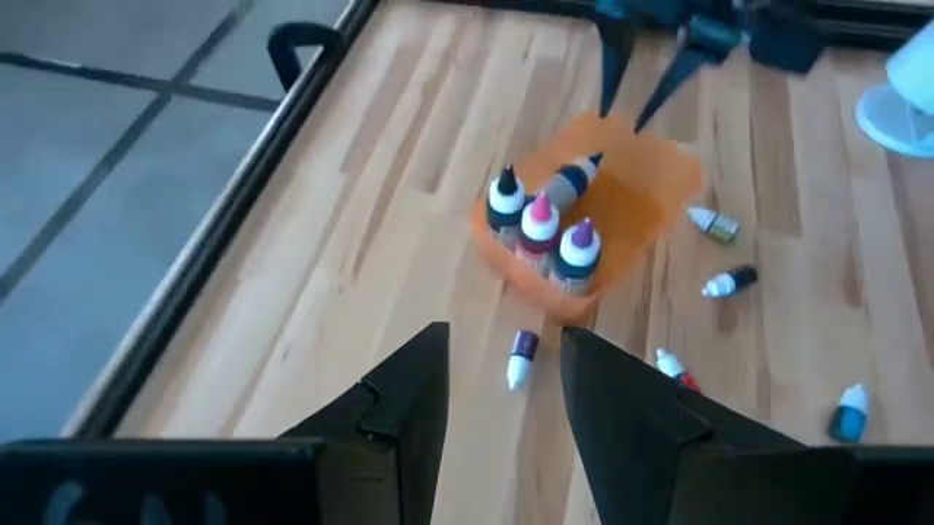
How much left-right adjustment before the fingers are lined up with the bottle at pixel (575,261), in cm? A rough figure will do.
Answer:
The side offset from the fingertips to the bottle at pixel (575,261) works out to 7 cm to the right.
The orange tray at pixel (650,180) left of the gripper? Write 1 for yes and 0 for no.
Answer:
0
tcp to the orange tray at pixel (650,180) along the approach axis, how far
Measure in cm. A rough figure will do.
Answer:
The remaining forward travel before the fingers are even with the orange tray at pixel (650,180) is 40 cm.
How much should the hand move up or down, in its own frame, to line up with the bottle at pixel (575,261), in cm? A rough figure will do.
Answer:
The up/down move of the end effector in its own frame that lines it up with the bottle at pixel (575,261) is 6 cm down.
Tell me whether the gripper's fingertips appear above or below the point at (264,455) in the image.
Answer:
In the image, the gripper's fingertips are above the point at (264,455).
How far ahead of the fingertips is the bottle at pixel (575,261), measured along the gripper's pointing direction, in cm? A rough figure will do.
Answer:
Along the tool axis, the bottle at pixel (575,261) sits beyond the tool tip by 23 cm.
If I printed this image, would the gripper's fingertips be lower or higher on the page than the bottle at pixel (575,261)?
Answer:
In the image, the gripper's fingertips appear lower than the bottle at pixel (575,261).
